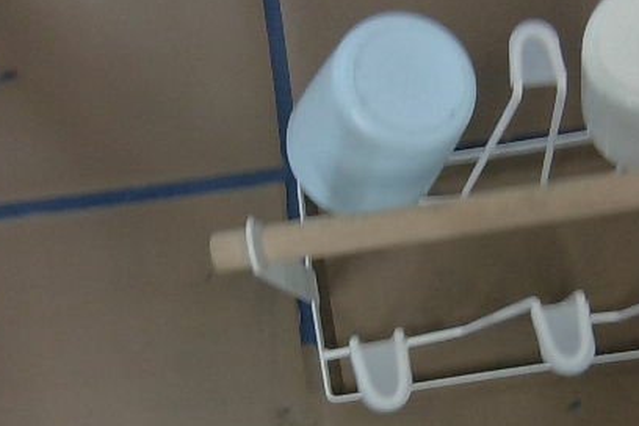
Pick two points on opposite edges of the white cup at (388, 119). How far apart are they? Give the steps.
True size ≈ 6.1 cm
Opposite edges: (315, 76), (447, 155)
Apparent size = √((447 - 315)² + (155 - 76)²) = 154 px
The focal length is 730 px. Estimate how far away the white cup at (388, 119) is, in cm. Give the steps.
Distance from the camera = focal length × true size / apparent size = 730 × 6.1 / 154 = 28.9 cm
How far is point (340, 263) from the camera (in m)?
0.42
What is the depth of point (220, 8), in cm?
44.7
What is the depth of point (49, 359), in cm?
42.7
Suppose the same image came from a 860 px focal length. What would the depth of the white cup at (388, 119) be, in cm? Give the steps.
Distance from the camera = focal length × true size / apparent size = 860 × 6.1 / 154 = 34.1 cm
